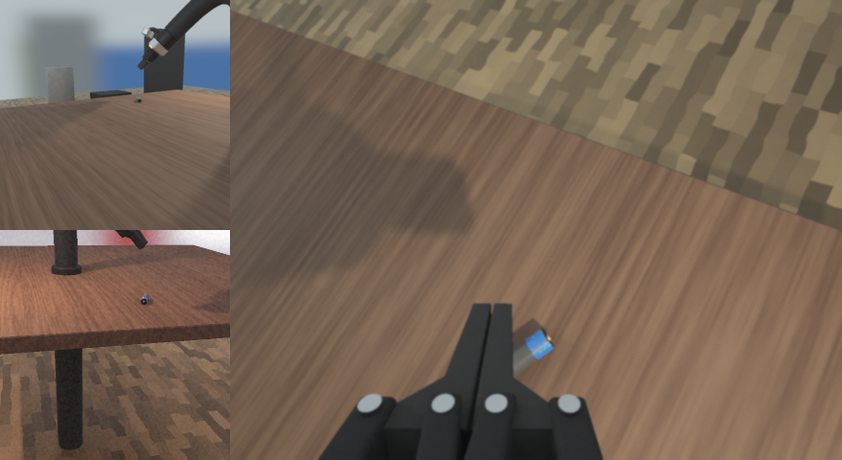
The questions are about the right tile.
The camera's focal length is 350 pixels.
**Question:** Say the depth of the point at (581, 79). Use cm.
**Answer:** 107.3cm.

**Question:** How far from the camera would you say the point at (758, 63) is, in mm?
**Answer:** 955mm.

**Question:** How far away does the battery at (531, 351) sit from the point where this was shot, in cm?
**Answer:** 21.6cm.

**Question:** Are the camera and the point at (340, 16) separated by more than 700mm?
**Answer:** Yep.

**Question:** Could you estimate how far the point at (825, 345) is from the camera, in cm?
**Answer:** 19.5cm.

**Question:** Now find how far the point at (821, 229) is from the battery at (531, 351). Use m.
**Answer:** 0.194m.

